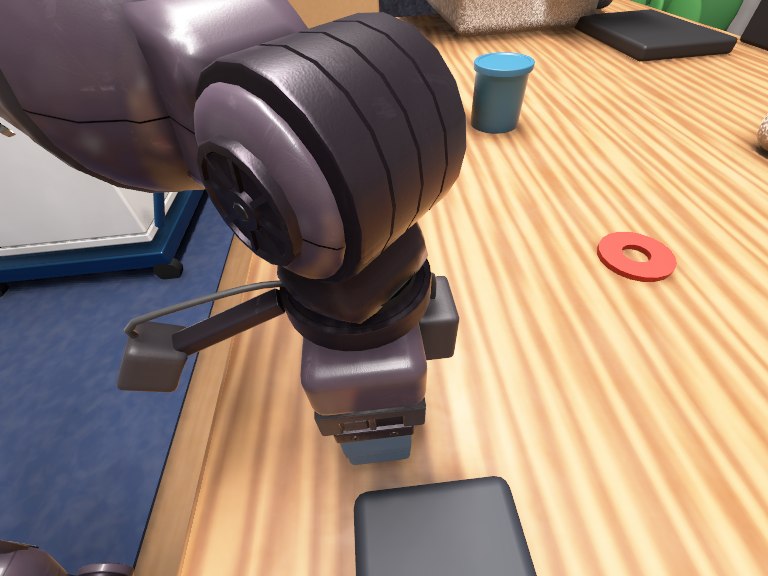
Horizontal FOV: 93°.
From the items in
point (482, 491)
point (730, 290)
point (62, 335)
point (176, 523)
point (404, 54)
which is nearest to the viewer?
point (404, 54)

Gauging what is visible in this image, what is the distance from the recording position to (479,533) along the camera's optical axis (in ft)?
0.61

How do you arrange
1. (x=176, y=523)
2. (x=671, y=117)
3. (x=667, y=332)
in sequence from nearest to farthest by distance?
1. (x=667, y=332)
2. (x=671, y=117)
3. (x=176, y=523)

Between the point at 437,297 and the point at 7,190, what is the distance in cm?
161.7

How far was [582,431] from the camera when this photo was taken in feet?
0.81

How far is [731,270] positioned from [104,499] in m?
1.31

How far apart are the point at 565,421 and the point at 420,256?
18.1cm

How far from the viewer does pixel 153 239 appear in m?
1.43

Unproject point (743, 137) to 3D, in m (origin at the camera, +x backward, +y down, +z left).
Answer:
(-0.514, -0.213, -0.509)

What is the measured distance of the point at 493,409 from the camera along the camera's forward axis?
0.26 meters

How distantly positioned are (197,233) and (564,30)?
157.0cm

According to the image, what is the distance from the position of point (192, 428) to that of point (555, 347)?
1.09m

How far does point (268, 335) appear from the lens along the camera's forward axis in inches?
12.53

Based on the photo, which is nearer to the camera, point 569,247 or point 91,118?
point 91,118

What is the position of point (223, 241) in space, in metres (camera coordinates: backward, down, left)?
(-1.618, -0.207, 0.716)

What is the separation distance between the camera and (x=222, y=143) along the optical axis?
91 mm

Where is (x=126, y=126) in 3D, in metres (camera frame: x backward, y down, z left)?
(-0.126, -0.056, 0.089)

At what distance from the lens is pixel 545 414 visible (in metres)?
0.26

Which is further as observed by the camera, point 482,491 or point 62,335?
point 62,335

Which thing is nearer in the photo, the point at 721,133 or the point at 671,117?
the point at 721,133

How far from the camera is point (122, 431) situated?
1040mm

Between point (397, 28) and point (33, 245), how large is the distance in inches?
70.16

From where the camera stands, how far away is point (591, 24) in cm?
87.6
